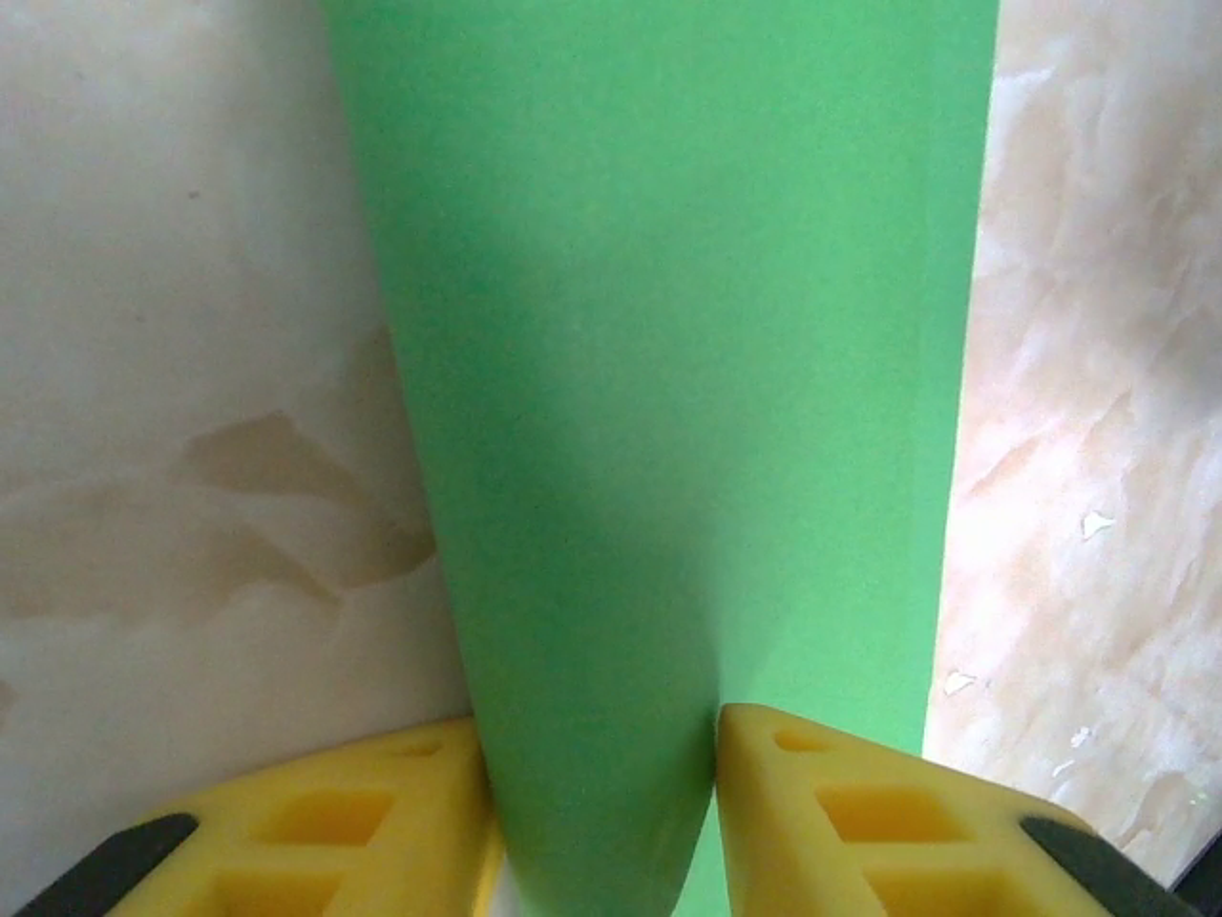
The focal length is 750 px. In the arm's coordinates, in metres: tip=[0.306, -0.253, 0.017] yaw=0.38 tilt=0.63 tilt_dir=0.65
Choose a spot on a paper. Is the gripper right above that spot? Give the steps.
Paper: pixel (669, 383)
Going straight down, the gripper lands at: (604, 739)
Offset right in the picture: about 0.004 m
Offset up in the picture: about 0.046 m
Picture right, in the arm's axes = (cos(yaw), sin(yaw)) = (cos(0.38), sin(0.38)) = (0.929, 0.371)
Picture up, in the arm's axes = (-sin(yaw), cos(yaw)) = (-0.371, 0.929)
Move = offset right * picture right + offset up * picture up = 0.004 * (0.929, 0.371) + 0.046 * (-0.371, 0.929) = (-0.013, 0.044) m
Goal = tip + move = (0.306, -0.253) + (-0.013, 0.044) = (0.293, -0.209) m
Length of the move = sqrt((-0.013)^2 + 0.044^2) = 0.046 m
Lined up (within 0.02 m)? 0.046 >= 0.02, so no
